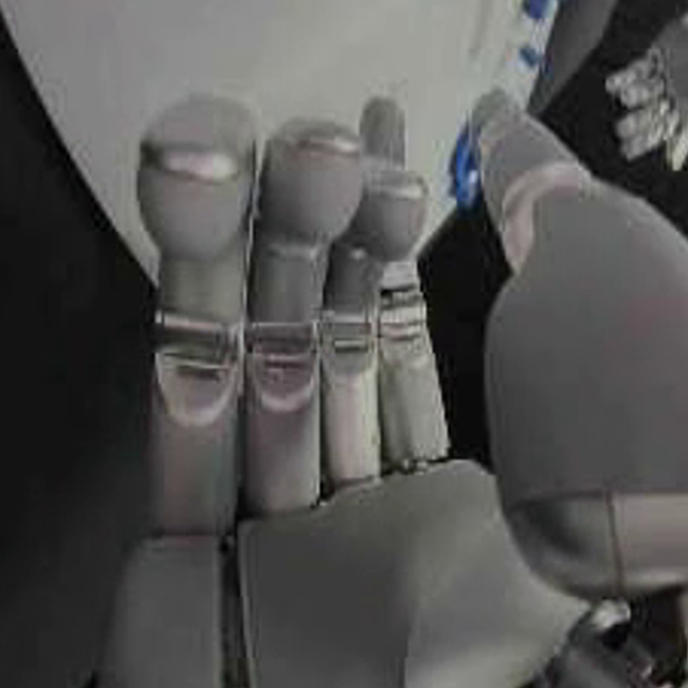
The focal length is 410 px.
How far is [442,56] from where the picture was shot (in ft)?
0.68

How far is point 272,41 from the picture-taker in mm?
123

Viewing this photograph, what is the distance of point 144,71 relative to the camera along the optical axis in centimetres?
10.0

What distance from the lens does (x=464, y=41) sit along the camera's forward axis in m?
0.21

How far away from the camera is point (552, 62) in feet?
1.34

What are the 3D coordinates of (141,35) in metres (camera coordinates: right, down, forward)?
(-0.059, -0.062, 0.092)

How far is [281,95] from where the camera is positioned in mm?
142

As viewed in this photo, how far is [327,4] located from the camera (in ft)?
0.42

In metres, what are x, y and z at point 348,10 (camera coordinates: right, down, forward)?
(-0.003, -0.101, 0.136)

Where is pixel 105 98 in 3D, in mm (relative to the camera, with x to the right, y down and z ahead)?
(-69, -48, 96)

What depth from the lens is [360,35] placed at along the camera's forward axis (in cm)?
14.9

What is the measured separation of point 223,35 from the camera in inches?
4.32
